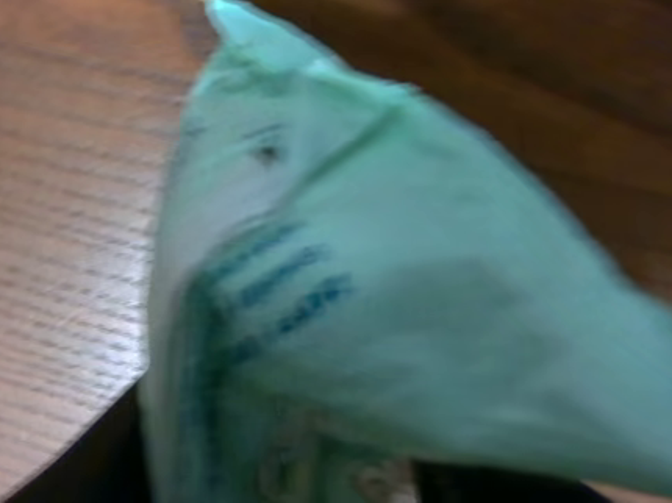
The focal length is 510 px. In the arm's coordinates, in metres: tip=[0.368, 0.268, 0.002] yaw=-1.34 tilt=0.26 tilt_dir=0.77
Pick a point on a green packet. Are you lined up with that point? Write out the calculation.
Green packet: at (399, 317)
Spot straight below the gripper: (274, 405)
Gap right in the image ~ 0.023 m
Gap up in the image ~ 0.017 m
Image right, in the arm's axes = (cos(yaw), sin(yaw)) = (cos(-1.34), sin(-1.34)) = (0.229, -0.973)
Image up, in the arm's axes = (-sin(yaw), cos(yaw)) = (0.973, 0.229)
Move = gap right * image right + gap up * image up = 0.023 * (0.229, -0.973) + 0.017 * (0.973, 0.229) = (0.022, -0.018) m
Target = tip + move = (0.368, 0.268) + (0.022, -0.018) = (0.390, 0.250) m
Distance to move = sqrt(0.022**2 + (-0.018)**2) = 0.028 m
Lined up (within 0.02 m)? 0.028 >= 0.02, so no
